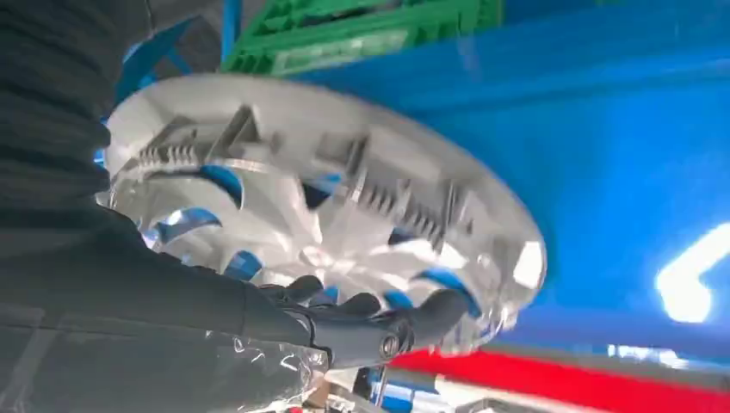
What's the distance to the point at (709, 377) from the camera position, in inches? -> Around 12.5 inches.
